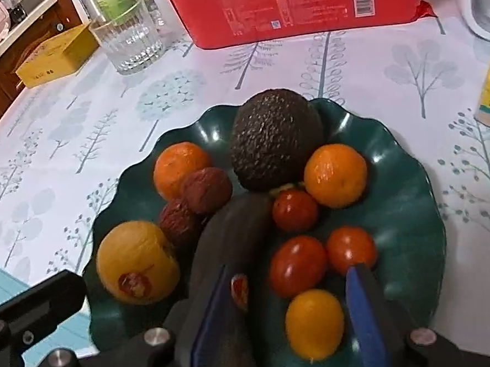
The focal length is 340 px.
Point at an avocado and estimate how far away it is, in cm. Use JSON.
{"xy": [276, 144], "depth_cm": 20.9}
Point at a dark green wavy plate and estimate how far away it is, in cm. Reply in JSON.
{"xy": [419, 229], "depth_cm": 18.5}
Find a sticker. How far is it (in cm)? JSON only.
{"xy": [136, 286], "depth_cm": 17.8}
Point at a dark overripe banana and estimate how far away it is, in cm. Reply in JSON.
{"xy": [235, 235], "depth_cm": 19.0}
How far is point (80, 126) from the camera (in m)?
0.37
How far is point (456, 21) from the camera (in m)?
0.33
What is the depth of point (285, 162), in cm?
21.2
